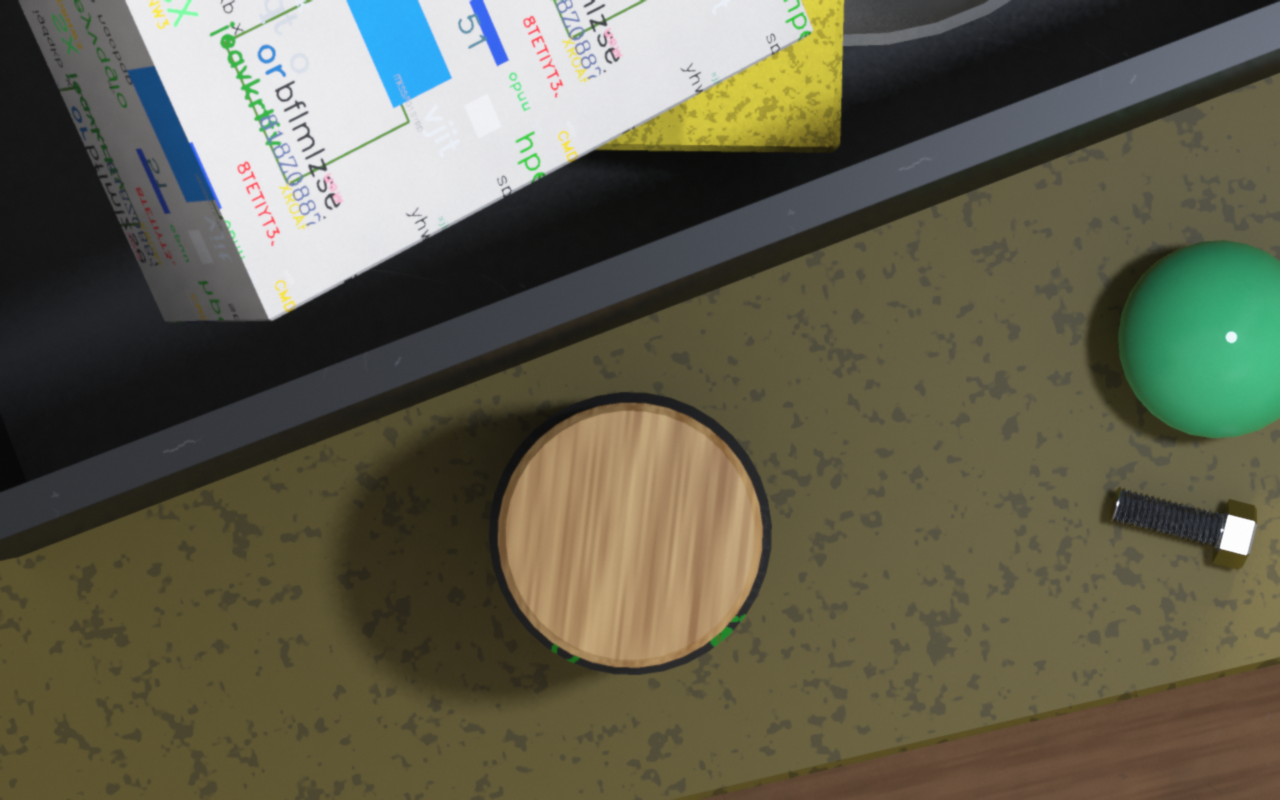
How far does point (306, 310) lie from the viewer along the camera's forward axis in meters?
1.211

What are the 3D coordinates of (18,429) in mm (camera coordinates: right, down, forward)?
(-168, 8, 1211)

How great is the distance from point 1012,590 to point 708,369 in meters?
0.102

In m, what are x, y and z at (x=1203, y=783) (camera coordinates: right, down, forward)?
(0.268, 0.183, 2.126)

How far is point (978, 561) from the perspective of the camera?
1.214 m

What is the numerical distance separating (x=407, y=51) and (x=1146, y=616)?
0.304 m

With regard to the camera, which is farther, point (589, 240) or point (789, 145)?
point (589, 240)

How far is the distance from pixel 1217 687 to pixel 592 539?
1068 millimetres

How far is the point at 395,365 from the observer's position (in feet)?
3.261

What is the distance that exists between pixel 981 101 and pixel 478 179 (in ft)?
0.738

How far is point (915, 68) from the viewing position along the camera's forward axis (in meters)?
1.211

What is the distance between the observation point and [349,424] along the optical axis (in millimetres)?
1155

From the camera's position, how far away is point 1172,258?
3.869ft

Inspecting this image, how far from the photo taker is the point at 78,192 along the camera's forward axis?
1.211 metres

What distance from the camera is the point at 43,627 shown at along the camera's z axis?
47.77 inches

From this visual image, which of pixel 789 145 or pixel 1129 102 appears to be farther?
pixel 789 145

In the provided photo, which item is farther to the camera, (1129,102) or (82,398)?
(82,398)
